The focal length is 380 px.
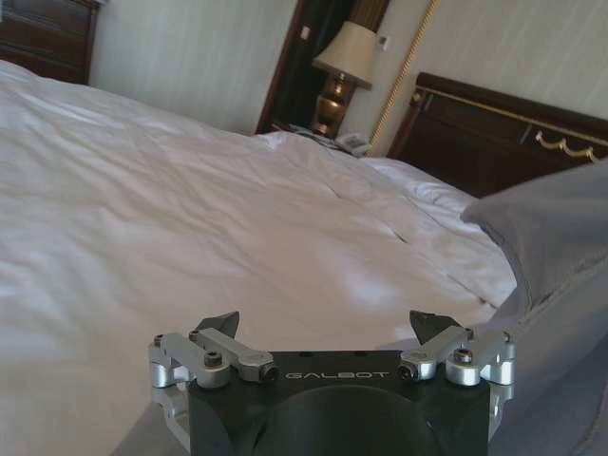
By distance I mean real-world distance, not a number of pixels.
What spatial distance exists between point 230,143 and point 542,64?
61.73 inches

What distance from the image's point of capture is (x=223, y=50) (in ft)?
10.86

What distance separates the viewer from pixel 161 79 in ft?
10.34

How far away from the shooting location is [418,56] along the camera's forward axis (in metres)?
2.35

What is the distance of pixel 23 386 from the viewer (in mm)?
288

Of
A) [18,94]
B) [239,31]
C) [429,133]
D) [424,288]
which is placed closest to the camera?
[424,288]

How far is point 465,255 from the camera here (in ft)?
3.14

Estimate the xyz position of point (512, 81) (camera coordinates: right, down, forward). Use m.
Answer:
(1.061, -0.779, 1.904)

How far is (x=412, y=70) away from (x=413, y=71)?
0.041 ft

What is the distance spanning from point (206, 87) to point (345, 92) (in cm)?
145.9

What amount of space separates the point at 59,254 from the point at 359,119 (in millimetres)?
2533

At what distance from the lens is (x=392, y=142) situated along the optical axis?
2389 mm

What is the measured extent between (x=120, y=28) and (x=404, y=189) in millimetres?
2613

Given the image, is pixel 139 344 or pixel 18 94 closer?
pixel 139 344

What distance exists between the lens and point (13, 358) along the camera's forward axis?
30.4 cm

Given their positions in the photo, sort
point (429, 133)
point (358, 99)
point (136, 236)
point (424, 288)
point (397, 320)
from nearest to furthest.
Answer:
point (136, 236), point (397, 320), point (424, 288), point (429, 133), point (358, 99)

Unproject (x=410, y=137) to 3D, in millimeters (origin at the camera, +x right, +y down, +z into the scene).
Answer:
(651, -593, 2313)

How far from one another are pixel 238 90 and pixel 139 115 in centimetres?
255.8

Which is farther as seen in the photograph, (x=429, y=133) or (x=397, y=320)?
(x=429, y=133)

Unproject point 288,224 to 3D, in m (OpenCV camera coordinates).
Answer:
(-0.037, -0.018, 0.799)

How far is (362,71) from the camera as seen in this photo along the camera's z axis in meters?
2.41

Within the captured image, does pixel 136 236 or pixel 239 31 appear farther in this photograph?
pixel 239 31

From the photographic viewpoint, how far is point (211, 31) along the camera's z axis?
125.03 inches
